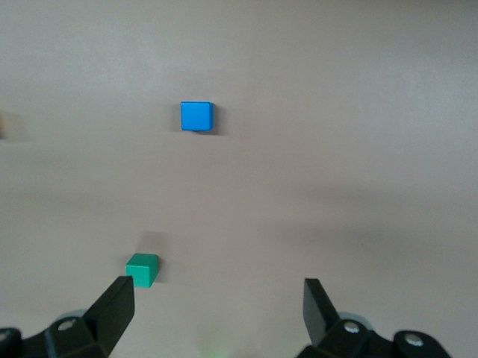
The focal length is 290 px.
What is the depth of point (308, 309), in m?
0.143
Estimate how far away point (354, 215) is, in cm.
58.1
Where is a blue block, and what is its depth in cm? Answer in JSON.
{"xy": [196, 113], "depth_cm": 50.0}
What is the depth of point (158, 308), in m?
0.647
